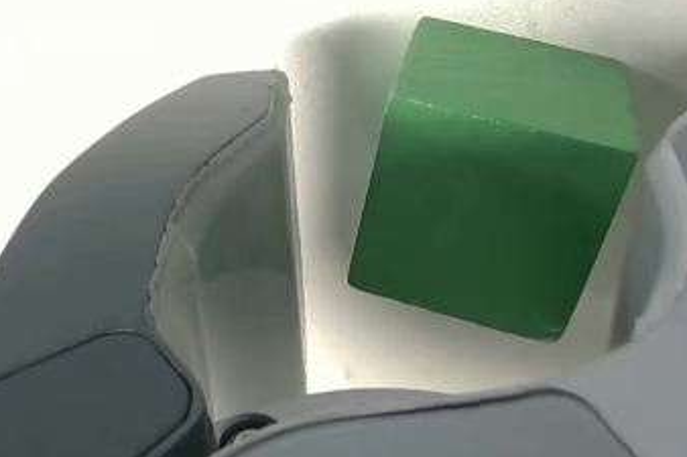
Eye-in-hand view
Jaw opening for the green cube seen at (509,139)? Answer: 3.8 centimeters
Camera distance of the green cube seen at (509,139)? Answer: 12.4 centimeters
